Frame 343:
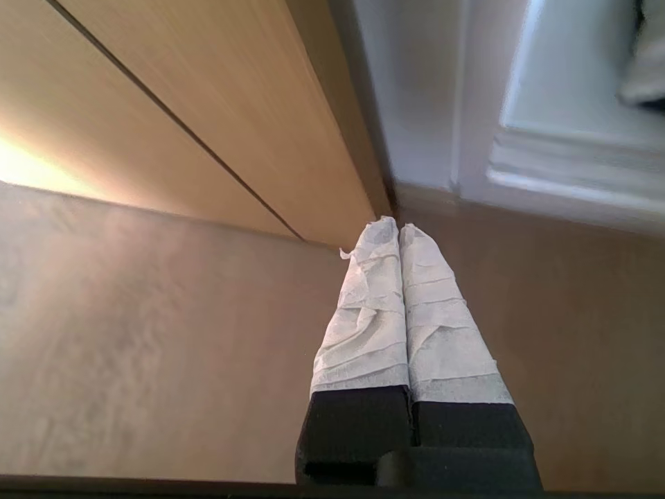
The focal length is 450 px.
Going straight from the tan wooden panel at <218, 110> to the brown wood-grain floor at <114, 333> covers 24.8 inches.
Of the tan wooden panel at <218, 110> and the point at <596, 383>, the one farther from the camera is the point at <596, 383>.
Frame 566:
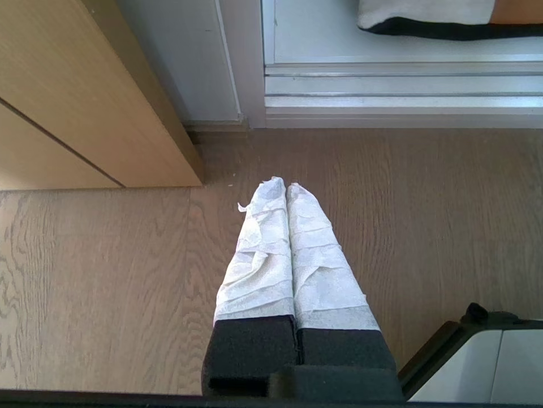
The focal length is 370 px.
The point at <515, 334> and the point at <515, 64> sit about 21.2 inches from each other.
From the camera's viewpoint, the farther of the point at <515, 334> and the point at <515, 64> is the point at <515, 64>.
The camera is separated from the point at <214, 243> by 28.0 inches.
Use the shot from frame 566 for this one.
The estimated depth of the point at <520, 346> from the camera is 17.0 inches.
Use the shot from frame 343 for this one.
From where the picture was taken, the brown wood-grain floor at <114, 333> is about 33.3 inches away.
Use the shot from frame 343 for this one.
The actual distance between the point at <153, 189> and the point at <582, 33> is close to 28.6 inches.
